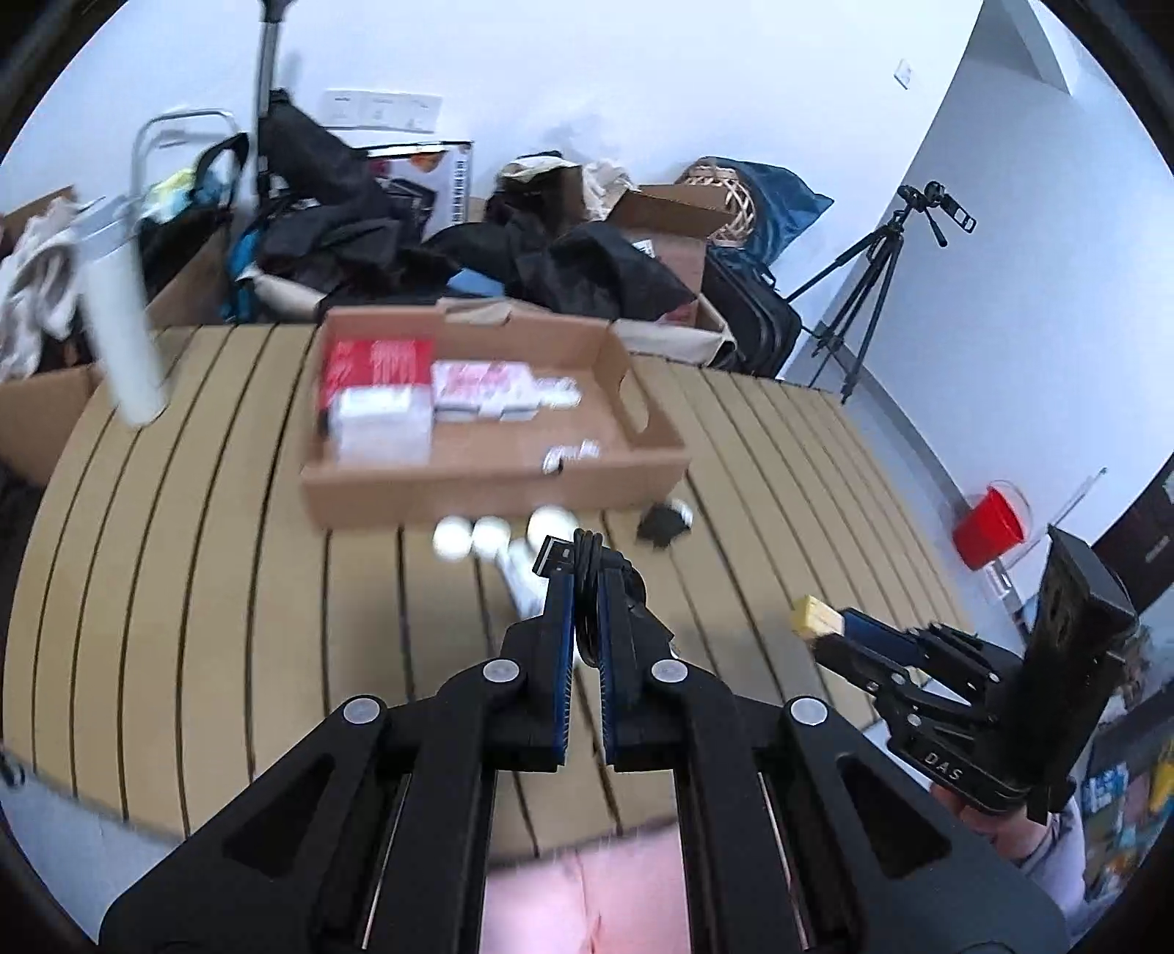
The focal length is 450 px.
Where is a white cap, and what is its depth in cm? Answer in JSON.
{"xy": [454, 534], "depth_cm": 32.4}
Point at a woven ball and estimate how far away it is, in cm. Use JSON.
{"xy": [703, 173], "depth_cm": 82.9}
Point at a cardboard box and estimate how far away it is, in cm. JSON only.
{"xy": [483, 468], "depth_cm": 30.2}
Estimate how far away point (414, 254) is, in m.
0.54
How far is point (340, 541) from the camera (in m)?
0.30
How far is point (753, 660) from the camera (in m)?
0.34
